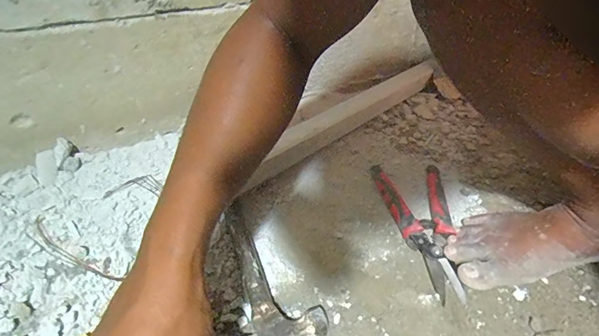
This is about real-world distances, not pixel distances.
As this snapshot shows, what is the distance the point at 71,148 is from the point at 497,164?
2.131 feet

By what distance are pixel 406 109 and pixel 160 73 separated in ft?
1.456

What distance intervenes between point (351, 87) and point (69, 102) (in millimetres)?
505

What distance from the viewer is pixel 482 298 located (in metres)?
0.392

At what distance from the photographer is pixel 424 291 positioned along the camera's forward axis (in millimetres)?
398

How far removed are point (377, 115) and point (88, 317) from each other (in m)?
0.527

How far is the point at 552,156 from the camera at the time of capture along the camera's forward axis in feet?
1.884

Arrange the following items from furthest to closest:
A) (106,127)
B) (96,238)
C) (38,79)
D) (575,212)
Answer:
1. (106,127)
2. (38,79)
3. (96,238)
4. (575,212)

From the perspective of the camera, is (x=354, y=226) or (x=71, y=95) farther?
(x=71, y=95)

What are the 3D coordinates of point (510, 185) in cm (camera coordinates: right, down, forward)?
(30.7, 2.6, 55.0)

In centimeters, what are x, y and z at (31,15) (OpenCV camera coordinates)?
(-33.4, -19.0, 47.2)

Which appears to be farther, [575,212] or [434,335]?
[575,212]

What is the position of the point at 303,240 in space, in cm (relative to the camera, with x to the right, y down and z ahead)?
(0.4, 8.8, 45.8)

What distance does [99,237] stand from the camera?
46.3 centimetres

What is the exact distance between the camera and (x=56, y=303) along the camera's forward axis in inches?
15.11

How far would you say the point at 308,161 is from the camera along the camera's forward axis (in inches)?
22.78

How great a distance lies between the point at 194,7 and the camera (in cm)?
55.0

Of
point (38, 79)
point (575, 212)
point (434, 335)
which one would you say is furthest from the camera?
point (38, 79)

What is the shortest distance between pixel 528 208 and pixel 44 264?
602mm

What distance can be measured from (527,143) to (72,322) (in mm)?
664

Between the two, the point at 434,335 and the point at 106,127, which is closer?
the point at 434,335

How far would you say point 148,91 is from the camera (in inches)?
23.03

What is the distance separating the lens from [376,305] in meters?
0.385
